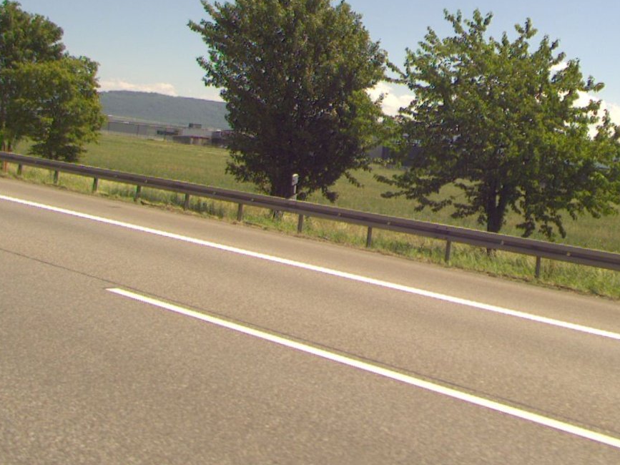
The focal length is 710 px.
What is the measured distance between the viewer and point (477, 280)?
39.7 ft

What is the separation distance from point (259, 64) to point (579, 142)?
10.2 meters

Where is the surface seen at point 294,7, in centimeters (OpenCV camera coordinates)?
(-46, -669, 2180)

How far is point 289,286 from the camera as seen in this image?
940 cm

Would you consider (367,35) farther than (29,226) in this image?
Yes

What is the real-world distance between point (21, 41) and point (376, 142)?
20415mm

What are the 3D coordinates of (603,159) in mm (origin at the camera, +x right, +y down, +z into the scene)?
(7716, -1813, 17603)

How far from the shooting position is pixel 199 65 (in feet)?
84.0

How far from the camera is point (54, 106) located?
33.2 m

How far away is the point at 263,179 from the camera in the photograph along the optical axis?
75.9 ft

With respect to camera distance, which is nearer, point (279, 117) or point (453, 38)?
point (453, 38)

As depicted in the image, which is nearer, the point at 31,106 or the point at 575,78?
the point at 575,78

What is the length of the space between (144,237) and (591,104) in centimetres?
1327

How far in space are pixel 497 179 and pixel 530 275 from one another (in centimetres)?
476

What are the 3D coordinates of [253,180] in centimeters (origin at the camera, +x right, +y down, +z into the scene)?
(-178, -166, 2375)

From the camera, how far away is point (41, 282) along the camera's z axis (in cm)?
795

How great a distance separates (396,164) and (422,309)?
44.9ft

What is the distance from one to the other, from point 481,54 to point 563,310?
11206 millimetres

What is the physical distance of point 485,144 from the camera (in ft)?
57.7

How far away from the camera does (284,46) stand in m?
22.1

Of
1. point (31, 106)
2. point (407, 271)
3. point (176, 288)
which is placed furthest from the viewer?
point (31, 106)

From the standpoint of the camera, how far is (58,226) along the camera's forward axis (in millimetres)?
12930

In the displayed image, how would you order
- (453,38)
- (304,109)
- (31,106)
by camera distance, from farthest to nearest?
(31,106) → (304,109) → (453,38)
